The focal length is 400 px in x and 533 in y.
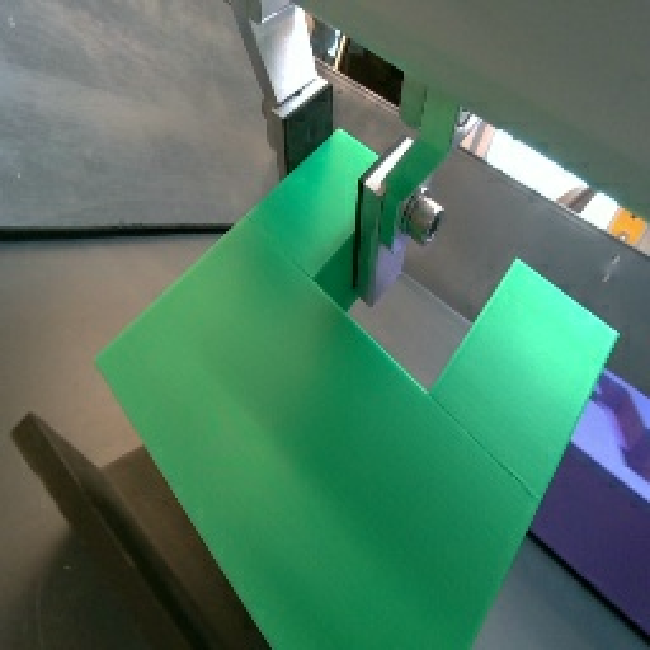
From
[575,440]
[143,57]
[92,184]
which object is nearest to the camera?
[575,440]

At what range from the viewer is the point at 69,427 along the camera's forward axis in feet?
0.53

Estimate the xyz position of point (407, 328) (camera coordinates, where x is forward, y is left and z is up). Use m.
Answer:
(0.410, -0.093, -0.003)

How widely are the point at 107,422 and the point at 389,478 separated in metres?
0.13

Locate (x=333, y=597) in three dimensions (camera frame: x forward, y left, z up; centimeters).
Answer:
(8.1, -0.3, -4.2)

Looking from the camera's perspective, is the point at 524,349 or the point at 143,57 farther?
the point at 143,57

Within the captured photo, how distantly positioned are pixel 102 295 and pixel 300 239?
164 millimetres

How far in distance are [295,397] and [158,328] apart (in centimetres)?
4.1

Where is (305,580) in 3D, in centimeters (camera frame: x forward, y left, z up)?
(8.2, 0.2, -4.0)

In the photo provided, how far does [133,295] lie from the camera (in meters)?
0.24

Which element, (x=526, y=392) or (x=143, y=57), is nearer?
(x=526, y=392)

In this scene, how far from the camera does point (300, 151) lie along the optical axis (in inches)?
5.41

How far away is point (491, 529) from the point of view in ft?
0.28

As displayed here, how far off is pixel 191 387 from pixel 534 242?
19.81 inches

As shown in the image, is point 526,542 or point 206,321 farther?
point 526,542

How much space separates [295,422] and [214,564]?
0.224 feet

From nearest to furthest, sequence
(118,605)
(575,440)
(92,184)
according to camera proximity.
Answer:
(118,605) → (575,440) → (92,184)

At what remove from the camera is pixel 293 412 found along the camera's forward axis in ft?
0.32

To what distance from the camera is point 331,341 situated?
10.6 cm

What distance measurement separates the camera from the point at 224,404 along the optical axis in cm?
9.8

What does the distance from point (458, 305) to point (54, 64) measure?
1.520ft

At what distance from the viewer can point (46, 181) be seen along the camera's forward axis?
0.25 m

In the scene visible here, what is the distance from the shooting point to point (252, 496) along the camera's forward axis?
0.292 feet
